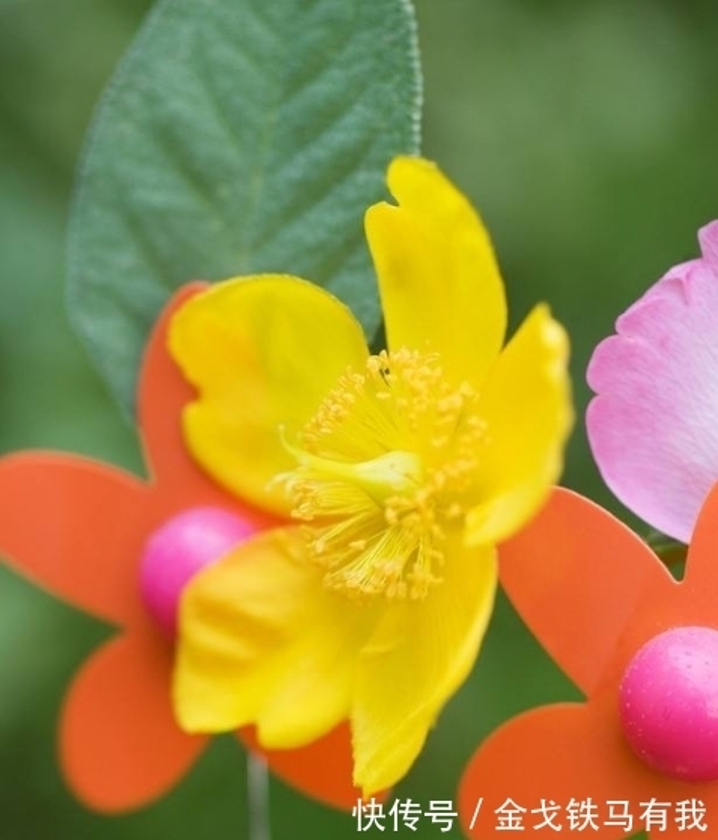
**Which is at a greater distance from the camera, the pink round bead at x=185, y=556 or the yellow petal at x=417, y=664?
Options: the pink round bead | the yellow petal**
the pink round bead

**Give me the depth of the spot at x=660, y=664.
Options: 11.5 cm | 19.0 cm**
19.0 cm

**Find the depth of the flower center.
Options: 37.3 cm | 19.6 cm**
19.6 cm

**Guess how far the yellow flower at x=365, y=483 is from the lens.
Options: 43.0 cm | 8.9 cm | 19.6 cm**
19.6 cm

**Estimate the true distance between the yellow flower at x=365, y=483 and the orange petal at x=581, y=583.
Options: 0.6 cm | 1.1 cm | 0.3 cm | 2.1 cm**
2.1 cm

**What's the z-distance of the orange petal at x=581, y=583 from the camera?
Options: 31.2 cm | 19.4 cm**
19.4 cm

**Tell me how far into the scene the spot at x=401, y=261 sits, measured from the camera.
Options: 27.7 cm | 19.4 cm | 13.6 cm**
19.4 cm

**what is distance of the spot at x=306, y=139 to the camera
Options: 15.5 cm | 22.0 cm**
22.0 cm

